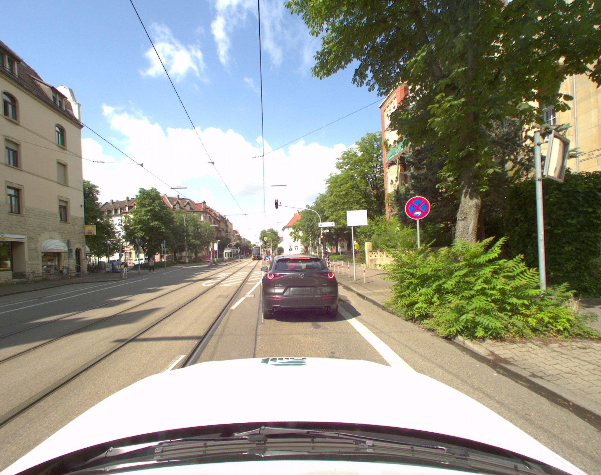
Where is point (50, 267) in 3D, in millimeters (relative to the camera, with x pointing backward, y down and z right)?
(-24584, 2778, -23800)

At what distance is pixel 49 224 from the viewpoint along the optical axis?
73.4 ft

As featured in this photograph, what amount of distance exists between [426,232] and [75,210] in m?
30.8

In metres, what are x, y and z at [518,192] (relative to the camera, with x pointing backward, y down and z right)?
(-8.30, -1.21, 5.99)

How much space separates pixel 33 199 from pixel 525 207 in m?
30.5

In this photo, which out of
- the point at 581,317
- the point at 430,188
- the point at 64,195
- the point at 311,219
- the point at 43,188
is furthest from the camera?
the point at 311,219

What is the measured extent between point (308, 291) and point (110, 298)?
9760 millimetres

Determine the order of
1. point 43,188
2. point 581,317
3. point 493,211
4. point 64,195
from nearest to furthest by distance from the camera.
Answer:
point 581,317, point 493,211, point 43,188, point 64,195

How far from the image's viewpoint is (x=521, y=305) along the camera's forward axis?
5236 mm

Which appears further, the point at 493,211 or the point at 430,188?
the point at 493,211

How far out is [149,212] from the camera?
44.1 metres

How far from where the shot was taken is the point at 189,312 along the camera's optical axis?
24.0 ft

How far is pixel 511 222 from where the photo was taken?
8.77 m

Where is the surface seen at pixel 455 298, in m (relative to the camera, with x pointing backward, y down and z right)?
(-5.63, 1.18, 2.98)

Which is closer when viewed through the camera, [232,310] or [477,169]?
[477,169]

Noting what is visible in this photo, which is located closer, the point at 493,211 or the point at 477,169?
the point at 477,169

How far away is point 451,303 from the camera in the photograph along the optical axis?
489 centimetres

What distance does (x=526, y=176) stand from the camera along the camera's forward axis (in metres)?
13.2

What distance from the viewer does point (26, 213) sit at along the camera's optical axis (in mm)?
20205

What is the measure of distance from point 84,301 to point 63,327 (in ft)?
19.4

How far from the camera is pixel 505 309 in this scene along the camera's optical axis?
16.9 ft

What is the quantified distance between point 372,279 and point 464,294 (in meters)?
8.90

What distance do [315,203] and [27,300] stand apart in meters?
36.3
